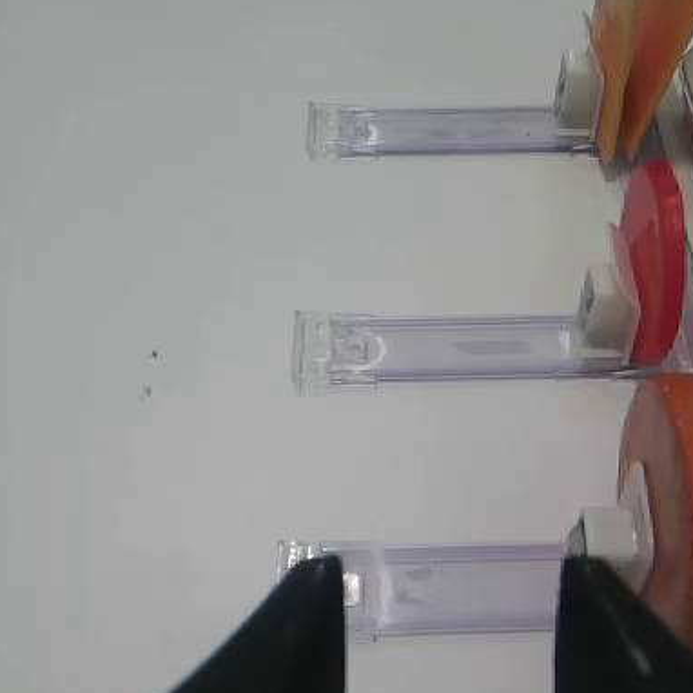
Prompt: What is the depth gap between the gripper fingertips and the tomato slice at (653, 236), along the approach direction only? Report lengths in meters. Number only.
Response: 0.234

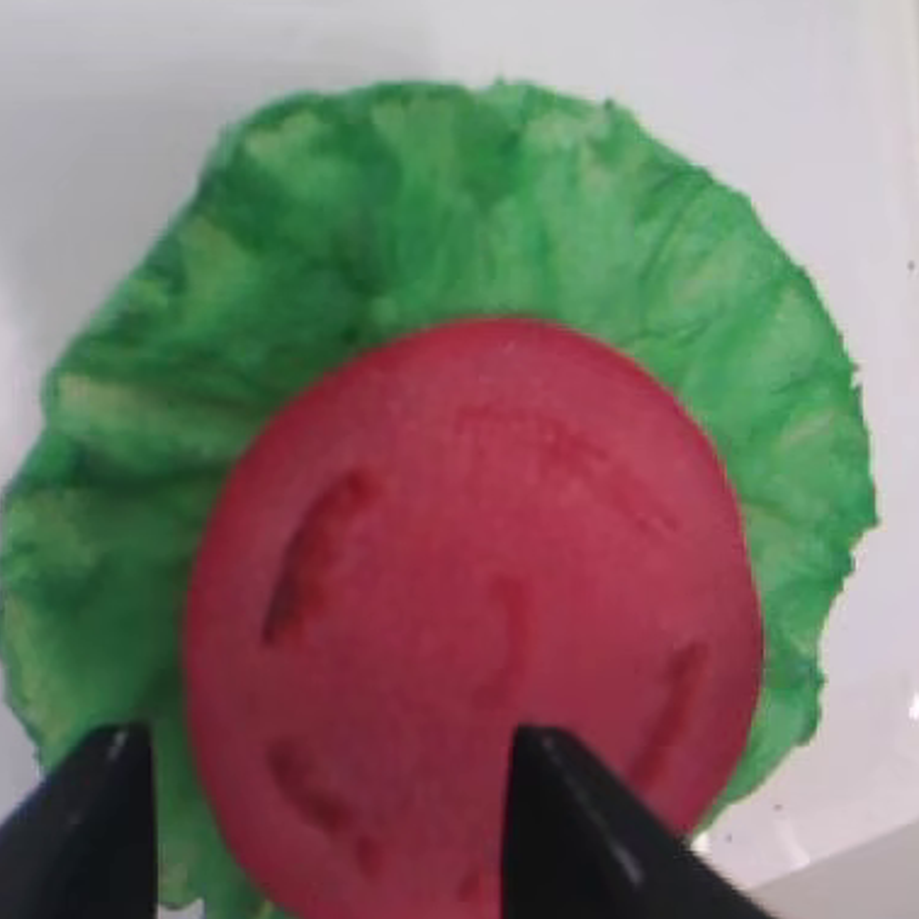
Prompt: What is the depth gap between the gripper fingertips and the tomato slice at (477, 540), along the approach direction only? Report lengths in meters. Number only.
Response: 0.031

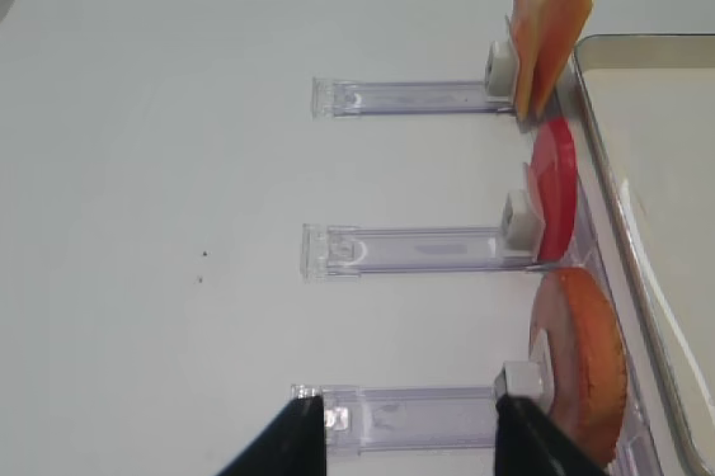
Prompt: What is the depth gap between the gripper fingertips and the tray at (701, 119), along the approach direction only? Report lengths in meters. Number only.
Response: 0.374

